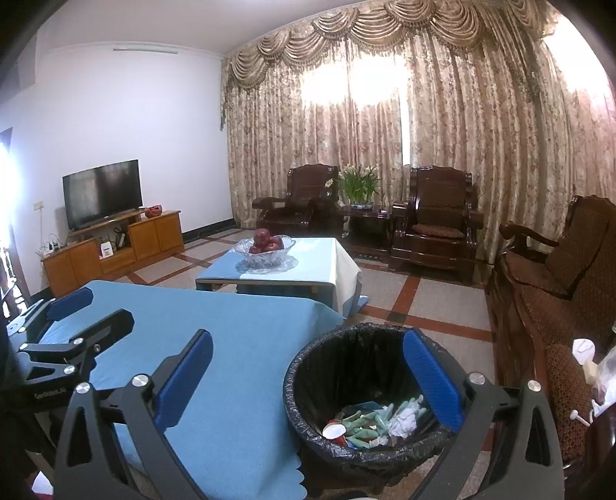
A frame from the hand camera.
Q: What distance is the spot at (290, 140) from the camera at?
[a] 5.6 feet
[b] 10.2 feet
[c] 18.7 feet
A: [b] 10.2 feet
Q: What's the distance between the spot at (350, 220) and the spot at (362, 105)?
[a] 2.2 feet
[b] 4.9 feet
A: [b] 4.9 feet
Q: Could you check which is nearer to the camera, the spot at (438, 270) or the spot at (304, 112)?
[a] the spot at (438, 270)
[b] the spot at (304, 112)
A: [a] the spot at (438, 270)
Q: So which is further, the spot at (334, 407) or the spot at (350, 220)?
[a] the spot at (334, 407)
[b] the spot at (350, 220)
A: [b] the spot at (350, 220)
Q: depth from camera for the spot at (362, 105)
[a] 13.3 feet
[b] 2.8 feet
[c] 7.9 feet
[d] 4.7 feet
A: [c] 7.9 feet
